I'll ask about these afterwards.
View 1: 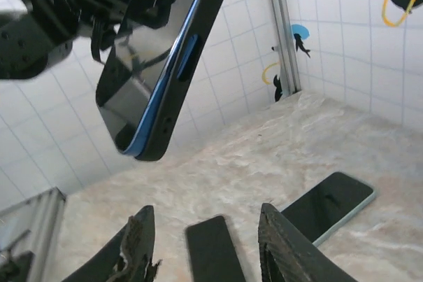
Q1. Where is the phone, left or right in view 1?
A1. right

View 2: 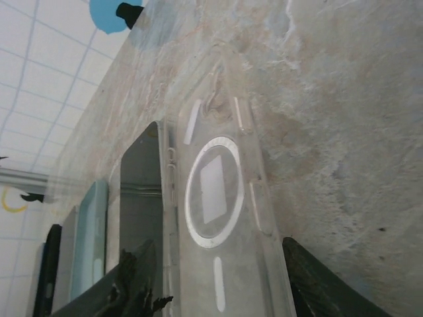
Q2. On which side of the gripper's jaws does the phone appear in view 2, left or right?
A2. left

